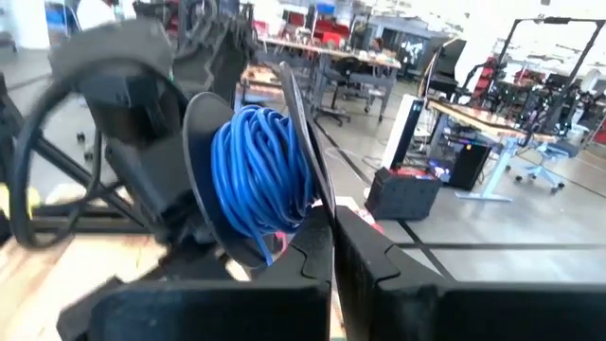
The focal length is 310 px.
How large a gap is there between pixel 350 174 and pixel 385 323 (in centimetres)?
322.9

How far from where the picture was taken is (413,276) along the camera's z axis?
2.34 inches

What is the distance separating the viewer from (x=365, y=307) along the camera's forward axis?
0.067m

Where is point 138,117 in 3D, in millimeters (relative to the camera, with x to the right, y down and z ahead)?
(-98, -30, 183)

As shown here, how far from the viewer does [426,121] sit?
3945mm

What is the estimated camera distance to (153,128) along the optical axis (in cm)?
19.2

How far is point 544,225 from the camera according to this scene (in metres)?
2.978

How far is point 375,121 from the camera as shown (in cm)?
529.3

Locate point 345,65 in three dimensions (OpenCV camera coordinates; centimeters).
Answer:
(68.5, -162.6, 483.2)

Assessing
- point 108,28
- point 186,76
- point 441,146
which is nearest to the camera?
point 108,28

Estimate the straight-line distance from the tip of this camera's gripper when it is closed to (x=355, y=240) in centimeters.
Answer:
3.3

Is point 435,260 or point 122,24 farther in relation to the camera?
point 435,260

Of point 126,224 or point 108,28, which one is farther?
point 126,224

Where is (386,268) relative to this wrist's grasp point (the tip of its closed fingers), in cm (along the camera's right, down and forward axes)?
(0.7, 0.2, -4.7)

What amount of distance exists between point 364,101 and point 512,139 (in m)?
2.964

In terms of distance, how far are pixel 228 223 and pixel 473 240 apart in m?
2.855

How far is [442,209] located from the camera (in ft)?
9.521

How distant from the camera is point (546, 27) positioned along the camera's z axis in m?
3.309

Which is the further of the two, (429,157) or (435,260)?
(429,157)

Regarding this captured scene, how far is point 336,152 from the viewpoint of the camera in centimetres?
373.2

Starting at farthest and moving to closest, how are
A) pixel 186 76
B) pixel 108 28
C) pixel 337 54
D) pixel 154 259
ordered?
pixel 337 54
pixel 154 259
pixel 186 76
pixel 108 28

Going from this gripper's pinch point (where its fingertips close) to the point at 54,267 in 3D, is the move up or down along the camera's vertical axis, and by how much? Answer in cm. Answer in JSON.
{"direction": "down", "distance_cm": 14.9}

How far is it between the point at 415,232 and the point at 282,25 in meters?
3.859

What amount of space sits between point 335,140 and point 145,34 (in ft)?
13.010

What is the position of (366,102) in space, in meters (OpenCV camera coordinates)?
(1.196, -1.209, 5.619)

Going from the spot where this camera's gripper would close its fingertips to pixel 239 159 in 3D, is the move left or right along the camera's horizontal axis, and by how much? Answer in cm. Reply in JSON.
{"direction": "left", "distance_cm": 3.6}
